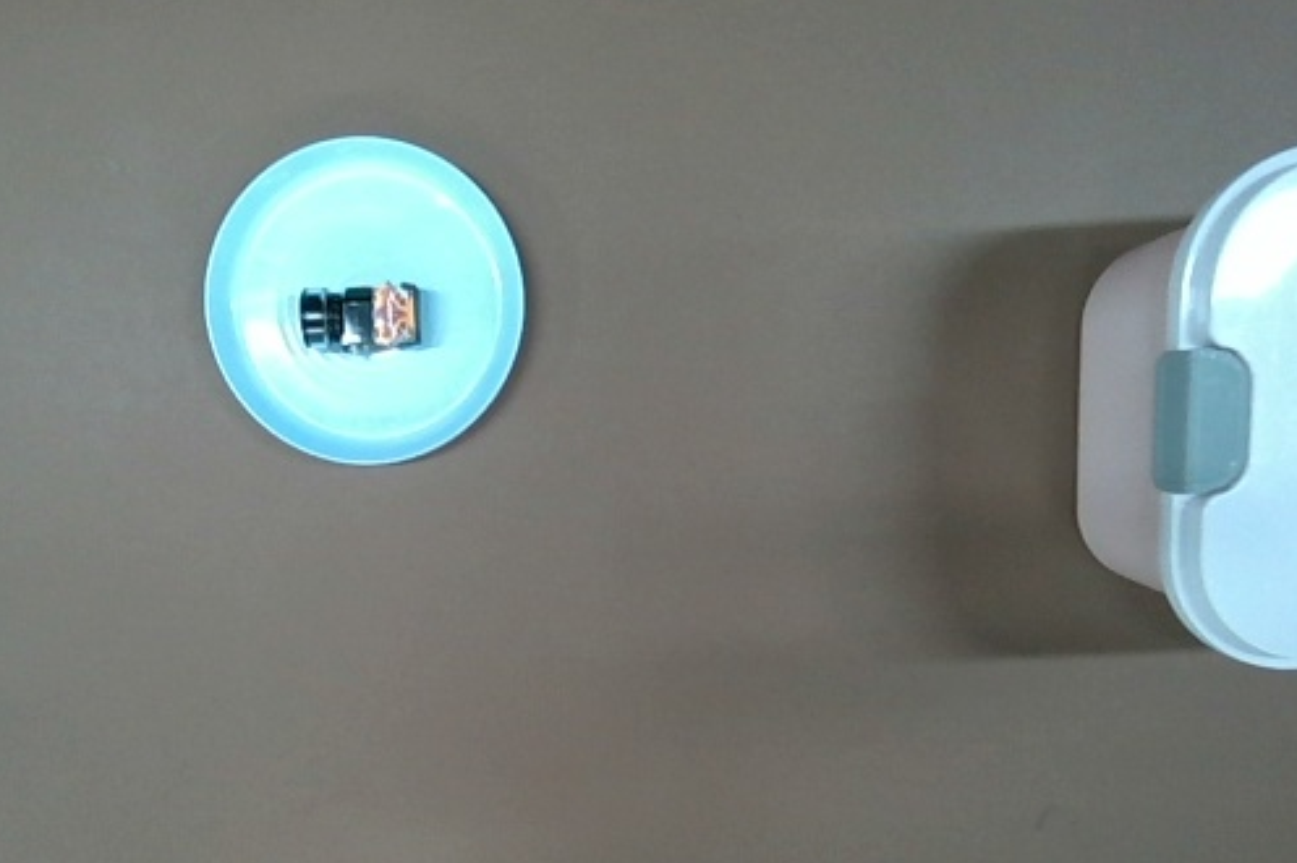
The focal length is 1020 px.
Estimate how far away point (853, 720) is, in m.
0.635
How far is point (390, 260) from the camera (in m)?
0.596
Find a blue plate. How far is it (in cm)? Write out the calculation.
Position in the image: (338, 215)
Edge pixels: (364, 139), (364, 464)
Apparent span = 464 - 139 = 325 px
Actual span: about 18.6 cm
Depth = focal length * actual span / apparent span = 1020 * 18.6 / 325 = 58.4 cm
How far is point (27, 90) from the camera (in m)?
0.588
